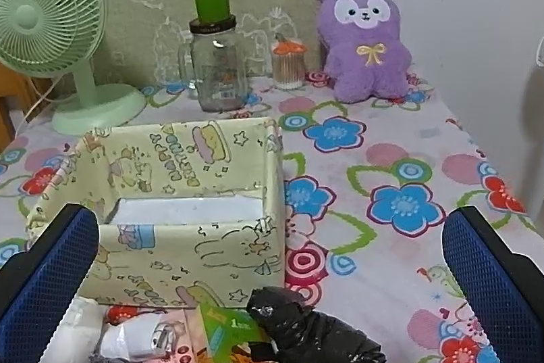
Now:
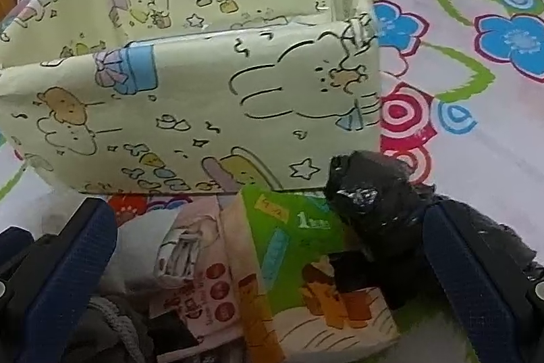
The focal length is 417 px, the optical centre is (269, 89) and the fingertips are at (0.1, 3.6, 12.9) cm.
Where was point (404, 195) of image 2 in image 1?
[289, 310]
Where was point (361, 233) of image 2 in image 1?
[268, 332]
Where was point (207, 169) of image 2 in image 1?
[179, 293]
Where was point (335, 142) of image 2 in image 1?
[254, 281]
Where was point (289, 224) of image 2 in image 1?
[226, 324]
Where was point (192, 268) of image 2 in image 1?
[169, 346]
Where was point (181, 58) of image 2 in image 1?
[168, 234]
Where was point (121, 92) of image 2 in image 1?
[132, 247]
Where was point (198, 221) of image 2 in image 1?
[173, 323]
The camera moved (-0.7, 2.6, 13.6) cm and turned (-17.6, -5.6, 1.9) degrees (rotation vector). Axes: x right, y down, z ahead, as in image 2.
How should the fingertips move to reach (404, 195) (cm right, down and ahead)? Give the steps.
In image 1: (289, 310)
Lens distortion: too large to triangulate
Depth by eye ≈ 14.8 cm
Right of the camera ≈ 5.1 cm
Down from the camera ≈ 4.0 cm
From the fingertips = (right, down, depth) − fingertips = (5.1, 4.0, 14.8) − (0.1, 3.6, 12.9) = (5.0, 0.4, 1.9) cm
Is that point where the fingertips would close? no
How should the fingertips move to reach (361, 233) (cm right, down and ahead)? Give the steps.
In image 1: (268, 332)
Lens distortion: too large to triangulate
Depth by eye ≈ 15.1 cm
Right of the camera ≈ 3.5 cm
Down from the camera ≈ 5.5 cm
From the fingertips = (right, down, depth) − fingertips = (3.5, 5.5, 15.1) − (0.1, 3.6, 12.9) = (3.4, 1.9, 2.2) cm
Is that point where the fingertips would close? no
